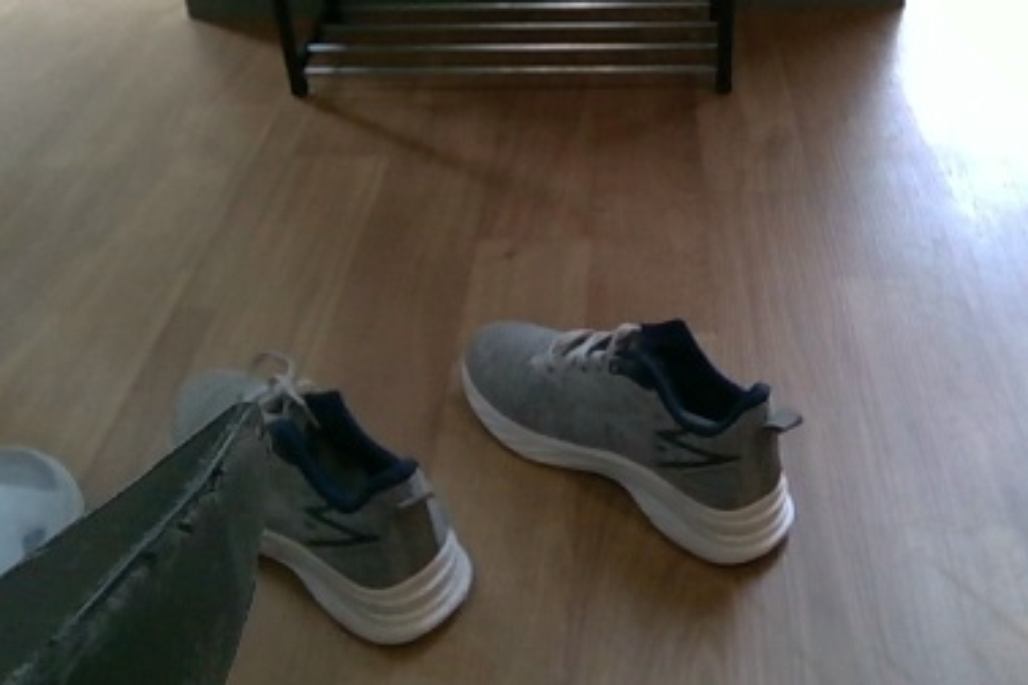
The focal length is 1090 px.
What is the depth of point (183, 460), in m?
0.09
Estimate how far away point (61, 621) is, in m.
0.07
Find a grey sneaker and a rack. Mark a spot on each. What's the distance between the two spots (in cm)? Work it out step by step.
Grey sneaker: pixel (626, 403), depth: about 68.3 cm
Rack: pixel (354, 44), depth: about 133.4 cm
Gap across the image: about 46.5 cm
Depth gap = 133.4 - 68.3 = 65.1 cm
Total distance = sqrt(gap across the image^2 + depth gap^2) = sqrt(46.5^2 + 65.1^2) = 80.0 cm
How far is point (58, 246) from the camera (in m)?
0.99
